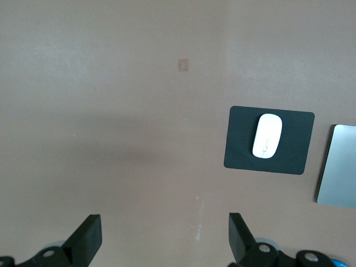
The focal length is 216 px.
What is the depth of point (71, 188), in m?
0.61
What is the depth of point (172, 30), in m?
0.51
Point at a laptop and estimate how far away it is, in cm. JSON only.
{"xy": [339, 167], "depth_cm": 53.9}
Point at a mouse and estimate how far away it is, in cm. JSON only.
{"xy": [267, 136], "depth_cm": 53.0}
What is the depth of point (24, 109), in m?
0.58
